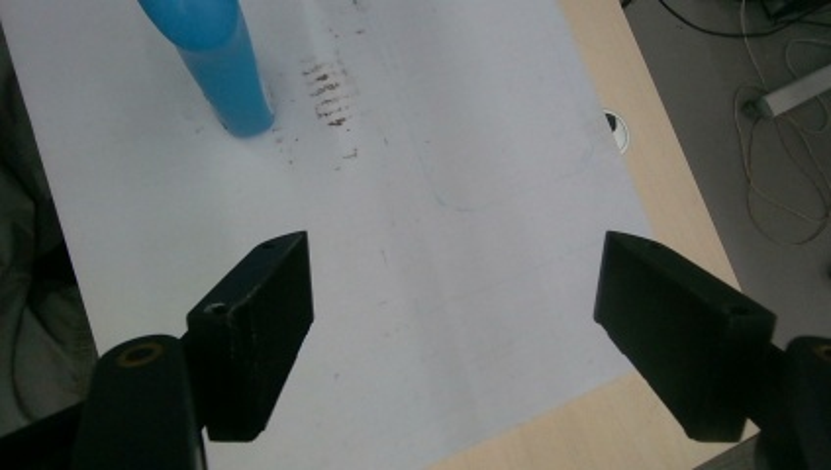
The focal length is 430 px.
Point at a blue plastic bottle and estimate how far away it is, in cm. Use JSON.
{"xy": [202, 26], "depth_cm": 22.7}
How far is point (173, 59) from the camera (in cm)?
37.3
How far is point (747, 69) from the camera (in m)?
1.350
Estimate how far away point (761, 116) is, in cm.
132.4
